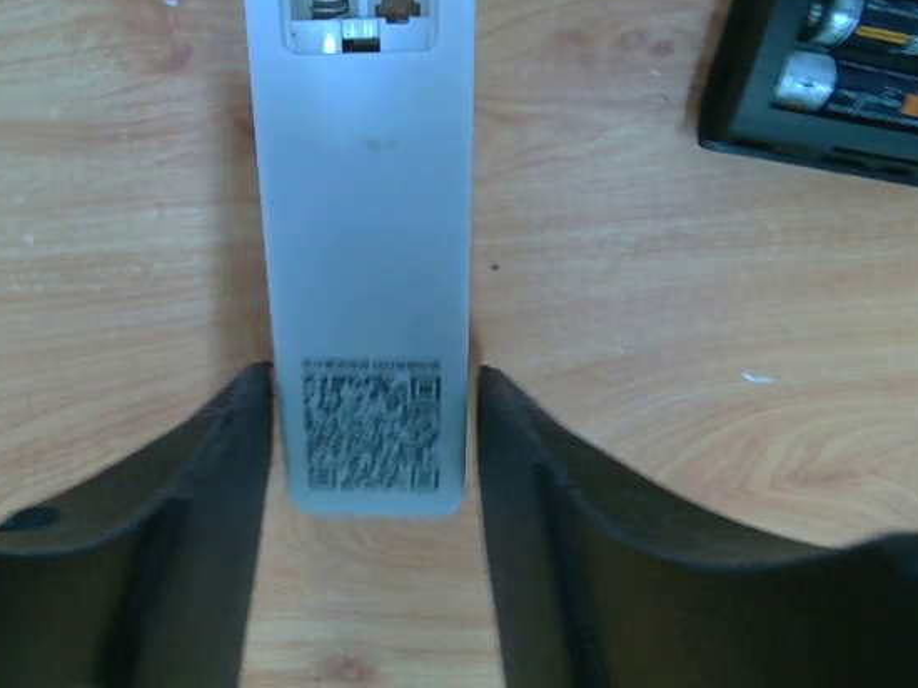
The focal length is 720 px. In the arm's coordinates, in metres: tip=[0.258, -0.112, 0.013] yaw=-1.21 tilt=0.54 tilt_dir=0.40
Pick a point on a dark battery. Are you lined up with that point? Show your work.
Dark battery: at (827, 86)
Going straight down, the gripper lands at: (373, 378)
Gap right in the image ≈ 0.075 m
Gap up in the image ≈ 0.060 m
Image right, in the arm's axes = (cos(yaw), sin(yaw)) = (cos(-1.21), sin(-1.21)) = (0.353, -0.936)
Image up, in the arm's axes = (-sin(yaw), cos(yaw)) = (0.936, 0.353)
Move = gap right · image right + gap up · image up = 0.075 · (0.353, -0.936) + 0.060 · (0.936, 0.353) = (0.083, -0.049) m
Target = tip + move = (0.258, -0.112) + (0.083, -0.049) = (0.341, -0.161) m
Length of the move = √(0.083² + (-0.049)²) = 0.096 m
Lined up (within 0.02 m)? 0.096 ≥ 0.02, so no
